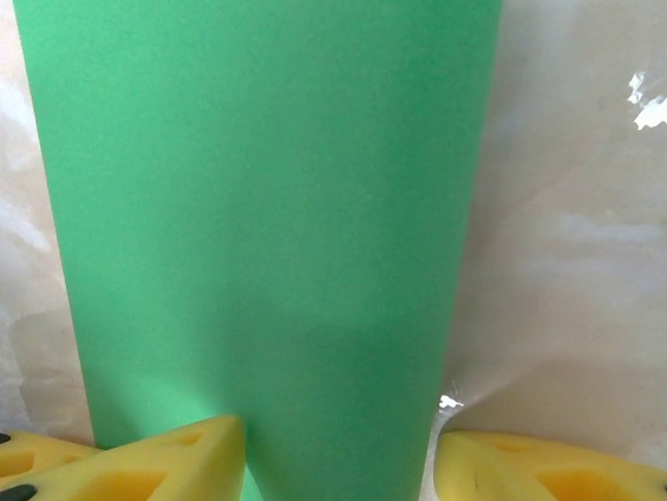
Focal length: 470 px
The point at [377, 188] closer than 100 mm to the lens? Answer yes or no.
yes

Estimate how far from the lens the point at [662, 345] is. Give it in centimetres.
about 6.4 cm

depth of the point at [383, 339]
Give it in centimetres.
about 6.9 cm

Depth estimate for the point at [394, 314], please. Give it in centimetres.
about 6.7 cm

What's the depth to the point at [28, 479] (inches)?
about 2.6 in

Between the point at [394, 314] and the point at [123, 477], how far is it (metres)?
about 0.048 m

